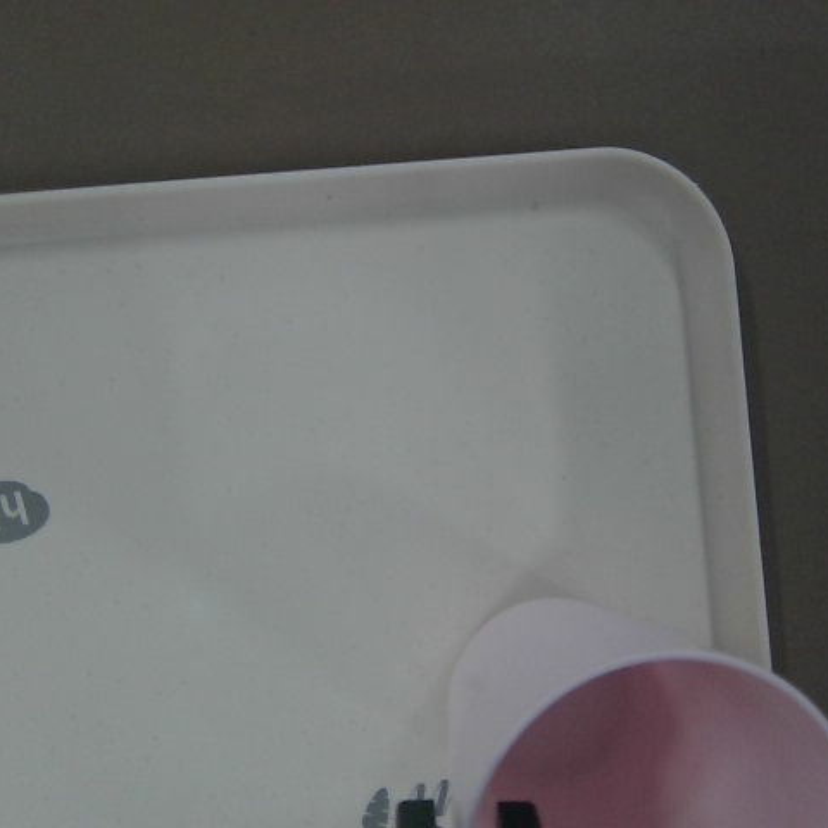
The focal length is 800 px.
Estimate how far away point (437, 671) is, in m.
0.22
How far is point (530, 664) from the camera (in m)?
0.19
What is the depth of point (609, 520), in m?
0.23
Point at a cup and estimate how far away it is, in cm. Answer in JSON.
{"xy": [589, 715], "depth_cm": 22.4}
